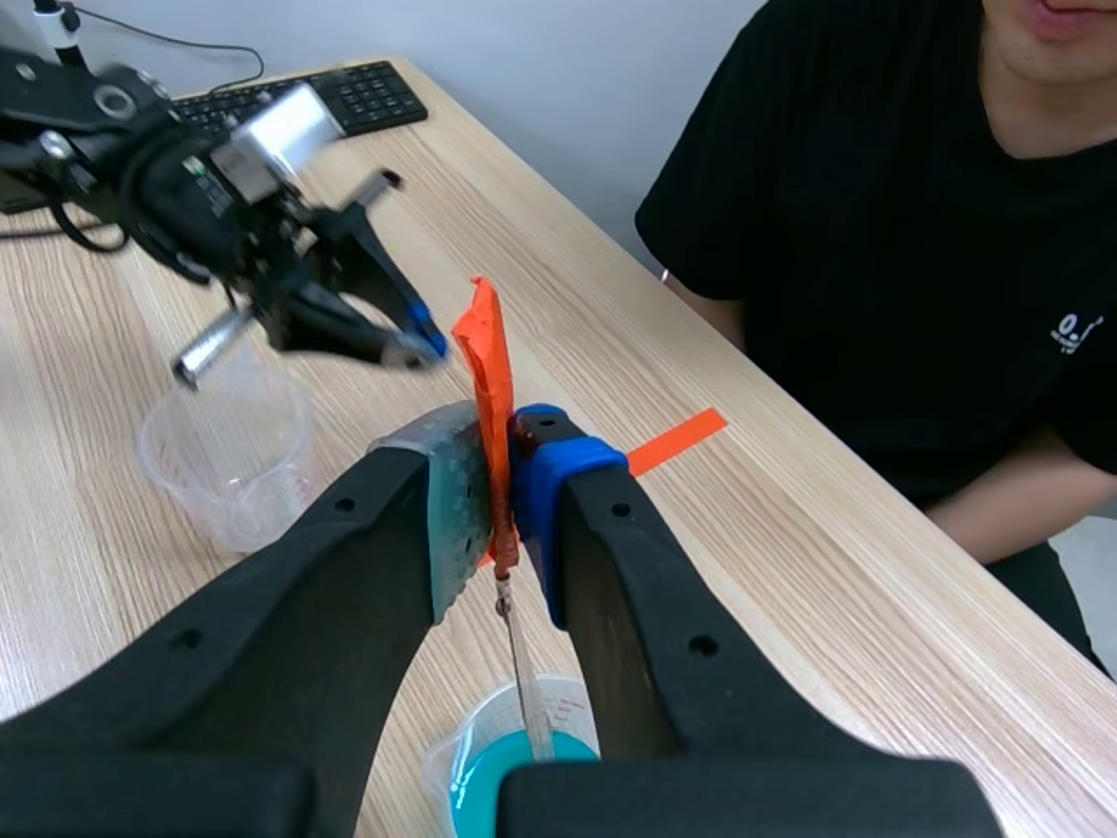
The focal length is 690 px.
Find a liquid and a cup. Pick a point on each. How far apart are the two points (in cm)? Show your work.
Liquid: pixel (475, 789), depth ≈ 31.5 cm
Cup: pixel (227, 446), depth ≈ 45.9 cm
Difference across the image ≈ 24.2 cm
Depth difference = 45.9 - 31.5 = 14.4 cm
Straight-line distance = sqrt(difference across the image^2 + depth difference^2) = sqrt(24.2^2 + 14.4^2) = 28.2 cm
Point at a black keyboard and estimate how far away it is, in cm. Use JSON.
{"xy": [367, 96], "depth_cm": 76.3}
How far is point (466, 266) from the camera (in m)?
0.619
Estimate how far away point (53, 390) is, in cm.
49.7
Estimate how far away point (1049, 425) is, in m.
0.586
